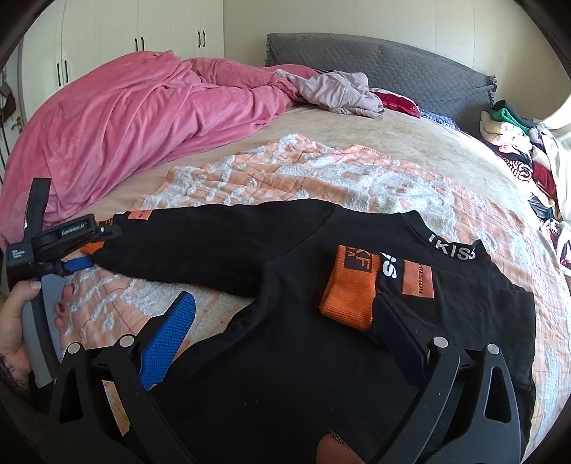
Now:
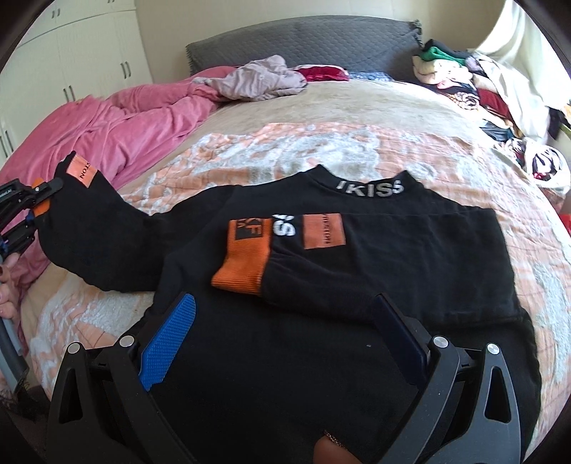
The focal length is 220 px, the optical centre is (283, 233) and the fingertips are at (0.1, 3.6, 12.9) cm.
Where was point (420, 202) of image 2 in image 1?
[485, 272]
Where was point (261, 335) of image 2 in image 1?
[361, 369]
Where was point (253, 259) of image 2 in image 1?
[363, 293]
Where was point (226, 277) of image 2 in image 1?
[337, 307]
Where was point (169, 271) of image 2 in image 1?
[270, 281]
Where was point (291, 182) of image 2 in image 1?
[390, 220]
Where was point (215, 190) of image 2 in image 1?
[315, 203]
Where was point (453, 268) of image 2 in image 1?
[498, 335]
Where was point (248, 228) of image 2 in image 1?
[358, 259]
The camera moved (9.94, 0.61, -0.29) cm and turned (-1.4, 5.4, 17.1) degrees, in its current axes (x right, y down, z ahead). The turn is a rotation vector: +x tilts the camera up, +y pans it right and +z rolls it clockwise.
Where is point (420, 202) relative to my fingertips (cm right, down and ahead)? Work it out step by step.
In image 1: (485, 272)
Lens distortion: too large to triangulate
Depth ~ 24.7 cm
Right of the camera ~ 18.0 cm
Down from the camera ~ -4.1 cm
Offset = (right, down, depth) - fingertips = (18.0, -4.1, 24.7) - (0.1, 3.6, 12.9) = (17.9, -7.7, 11.8) cm
Between the fingers? no
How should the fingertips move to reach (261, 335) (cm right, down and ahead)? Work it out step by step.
In image 1: (361, 369)
Lens distortion: too large to triangulate
Depth ~ 16.4 cm
Right of the camera ~ -1.8 cm
Down from the camera ~ 8.2 cm
Offset = (right, down, depth) - fingertips = (-1.8, 8.2, 16.4) - (0.1, 3.6, 12.9) = (-1.9, 4.6, 3.5) cm
Between the fingers? no
